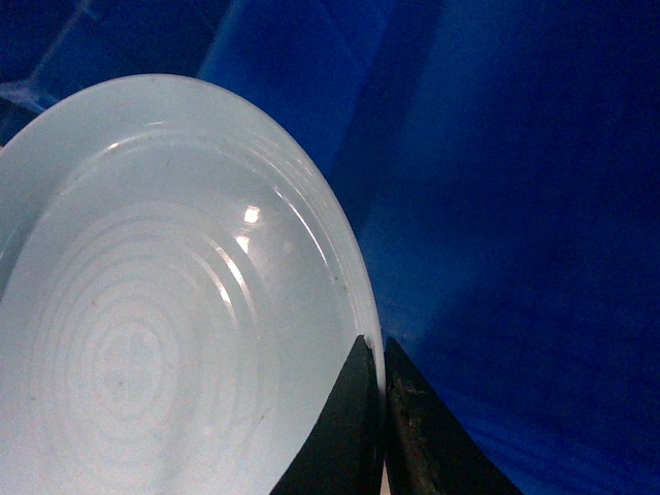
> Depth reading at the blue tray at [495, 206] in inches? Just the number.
13.6
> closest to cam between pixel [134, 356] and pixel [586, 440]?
pixel [134, 356]
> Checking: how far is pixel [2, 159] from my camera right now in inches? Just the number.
5.3
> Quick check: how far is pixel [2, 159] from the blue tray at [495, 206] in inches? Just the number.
12.7
